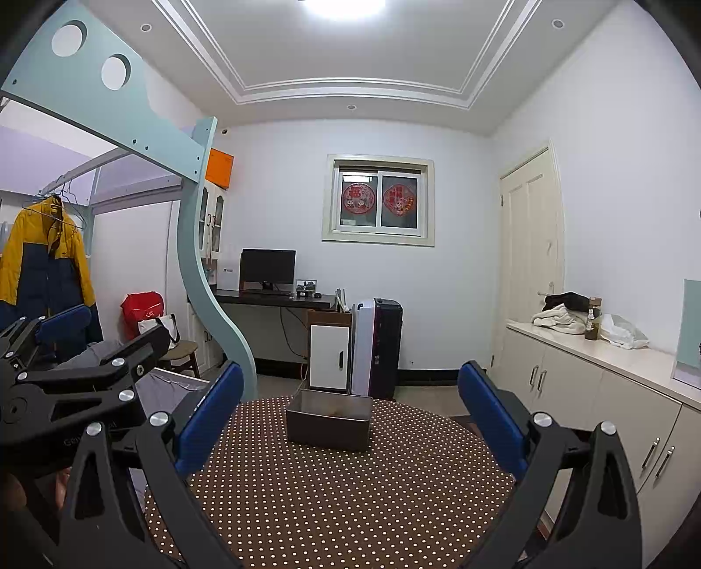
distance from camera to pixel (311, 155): 2.4 meters
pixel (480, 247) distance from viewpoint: 2.3 meters
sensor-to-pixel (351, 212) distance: 2.5 meters
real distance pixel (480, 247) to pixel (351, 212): 1.3 meters
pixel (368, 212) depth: 2.5 meters
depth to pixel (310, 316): 1.8 meters
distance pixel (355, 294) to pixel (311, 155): 1.4 meters
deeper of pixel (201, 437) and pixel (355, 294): Pixel (355, 294)
